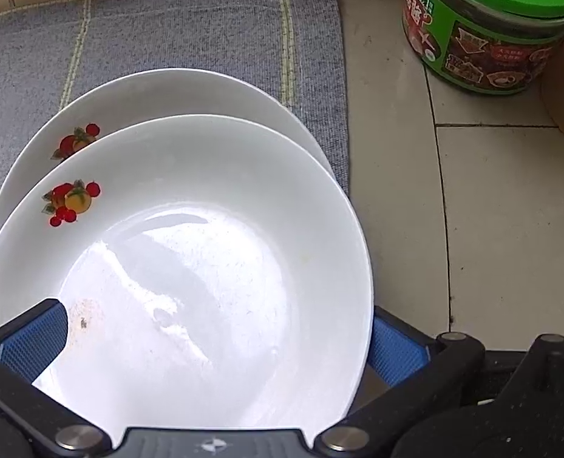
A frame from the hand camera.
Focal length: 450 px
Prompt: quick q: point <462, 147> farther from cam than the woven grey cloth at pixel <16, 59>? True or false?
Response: false

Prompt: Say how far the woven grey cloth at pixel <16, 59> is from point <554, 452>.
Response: Going straight from the woven grey cloth at pixel <16, 59> to point <554, 452> covers 0.368 meters.

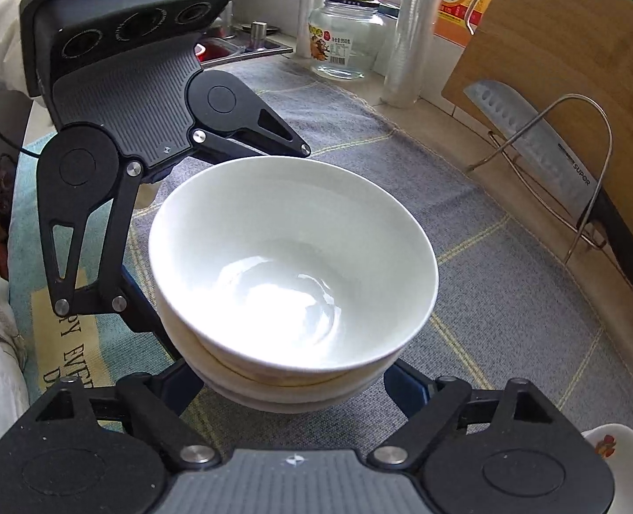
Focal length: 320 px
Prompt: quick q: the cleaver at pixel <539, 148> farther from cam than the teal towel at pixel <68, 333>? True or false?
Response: true

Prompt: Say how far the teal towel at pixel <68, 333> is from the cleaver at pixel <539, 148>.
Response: Going straight from the teal towel at pixel <68, 333> to the cleaver at pixel <539, 148> covers 0.418 meters.

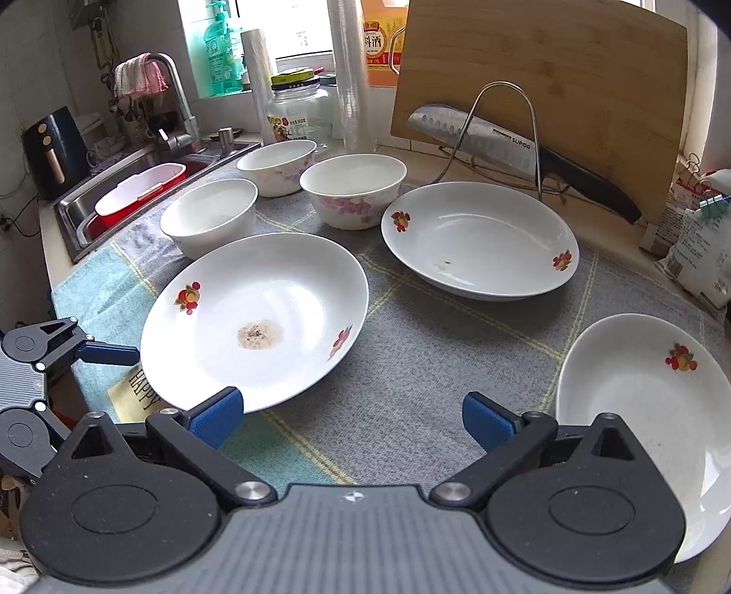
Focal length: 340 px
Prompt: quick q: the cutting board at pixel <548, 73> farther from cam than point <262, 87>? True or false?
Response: false

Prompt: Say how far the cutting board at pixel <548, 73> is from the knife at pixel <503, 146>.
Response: Going straight from the cutting board at pixel <548, 73> to the knife at pixel <503, 146> covers 0.109 meters.

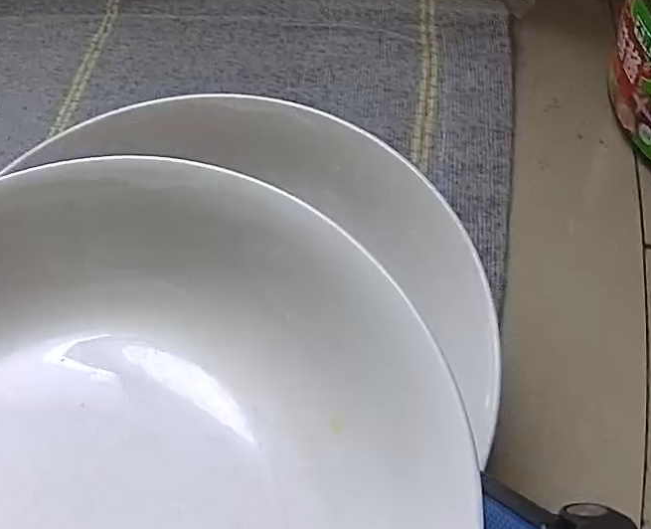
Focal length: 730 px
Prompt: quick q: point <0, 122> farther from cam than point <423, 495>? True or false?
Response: true

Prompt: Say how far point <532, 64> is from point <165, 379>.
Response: Going straight from point <532, 64> to point <165, 379> covers 0.201 meters.

